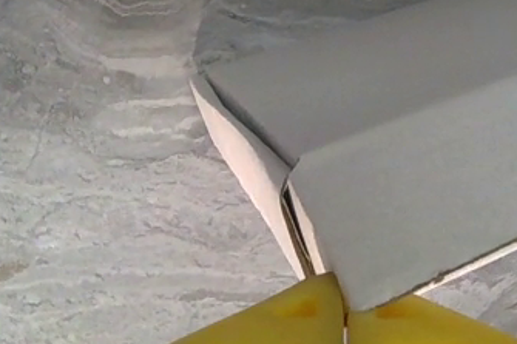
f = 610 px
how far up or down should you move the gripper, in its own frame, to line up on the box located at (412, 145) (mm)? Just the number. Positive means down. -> -21
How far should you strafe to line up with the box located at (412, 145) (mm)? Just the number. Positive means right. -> 11
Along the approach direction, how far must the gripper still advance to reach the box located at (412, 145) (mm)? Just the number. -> 15
